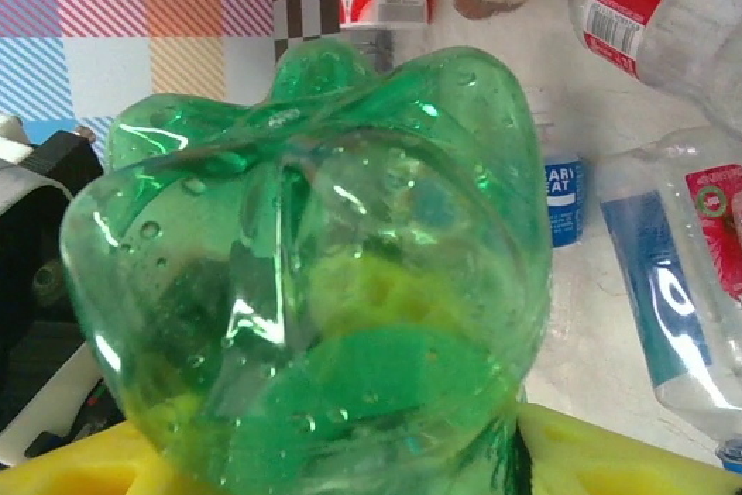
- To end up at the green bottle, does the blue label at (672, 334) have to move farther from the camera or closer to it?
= closer
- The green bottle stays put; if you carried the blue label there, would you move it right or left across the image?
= left
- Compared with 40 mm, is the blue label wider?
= no
